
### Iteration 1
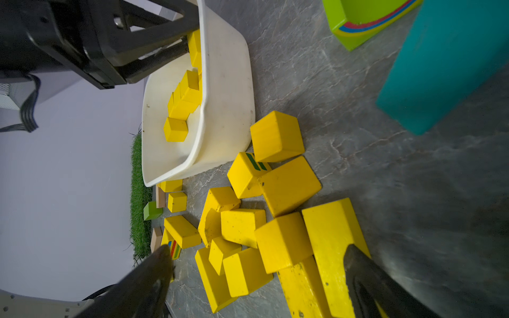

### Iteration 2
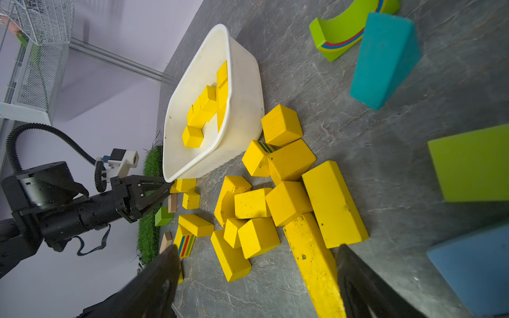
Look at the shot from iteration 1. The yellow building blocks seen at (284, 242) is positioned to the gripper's right.

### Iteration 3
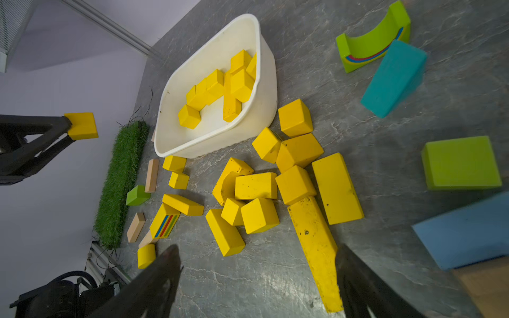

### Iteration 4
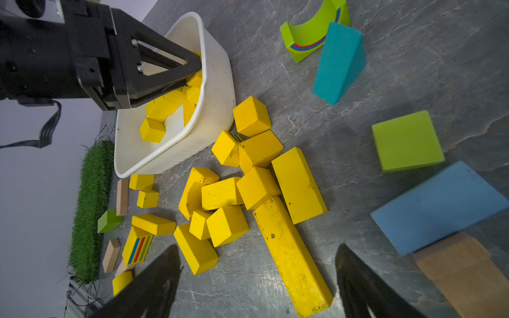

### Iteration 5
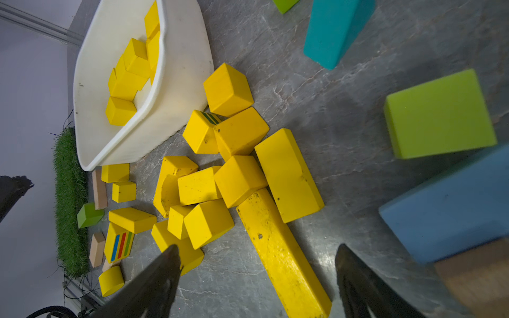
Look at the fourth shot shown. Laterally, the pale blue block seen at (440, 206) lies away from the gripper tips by 113mm right.
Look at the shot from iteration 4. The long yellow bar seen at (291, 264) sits 79mm from the gripper's fingertips.
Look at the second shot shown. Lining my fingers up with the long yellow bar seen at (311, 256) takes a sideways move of 47mm right.
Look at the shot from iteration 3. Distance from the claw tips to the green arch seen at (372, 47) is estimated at 216mm.
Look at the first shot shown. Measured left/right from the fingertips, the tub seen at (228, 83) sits 25mm left.
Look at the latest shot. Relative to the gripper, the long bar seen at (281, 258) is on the right.
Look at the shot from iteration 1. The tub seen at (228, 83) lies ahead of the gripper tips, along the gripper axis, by 104mm.
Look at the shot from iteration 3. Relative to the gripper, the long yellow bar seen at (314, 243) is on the right.
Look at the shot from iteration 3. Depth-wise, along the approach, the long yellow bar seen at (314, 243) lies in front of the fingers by 58mm.
